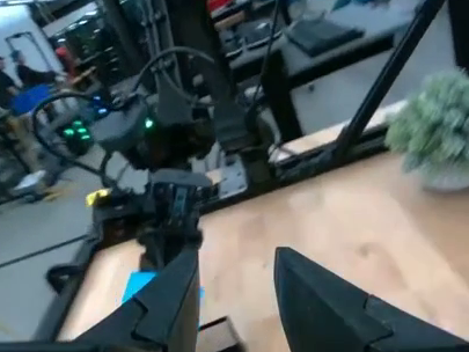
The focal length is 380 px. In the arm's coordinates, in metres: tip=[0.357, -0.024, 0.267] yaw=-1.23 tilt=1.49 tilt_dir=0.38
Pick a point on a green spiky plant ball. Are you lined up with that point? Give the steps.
Green spiky plant ball: at (456, 126)
Spot straight below the gripper: below the image
Gap right in the image ≈ 0.240 m
Gap up in the image ≈ 0.321 m
Image right, in the arm's axes = (cos(yaw), sin(yaw)) = (cos(-1.23), sin(-1.23)) = (0.334, -0.942)
Image up, in the arm's axes = (-sin(yaw), cos(yaw)) = (0.942, 0.334)
Move = gap right × image right + gap up × image up = 0.240 × (0.334, -0.942) + 0.321 × (0.942, 0.334) = (0.383, -0.119) m
New position = tip + move = (0.357, -0.024) + (0.383, -0.119) = (0.740, -0.143) m
Distance to move = √(0.383² + (-0.119)²) = 0.401 m
Lined up (within 0.02 m)? 0.401 ≥ 0.02, so no
